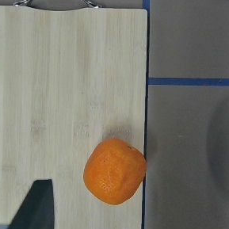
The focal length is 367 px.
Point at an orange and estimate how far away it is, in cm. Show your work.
Position in the image: (116, 172)
Endpoints: (98, 198), (130, 144)
Span in the image = √((130 − 98)² + (198 − 144)²) = 63 px
True span ≈ 7.3 cm
Depth = focal length × true span / span in the image = 367 × 7.3 / 63 = 42.5 cm
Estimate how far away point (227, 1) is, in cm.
48.2
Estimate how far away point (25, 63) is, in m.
0.486
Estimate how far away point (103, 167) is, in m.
0.428
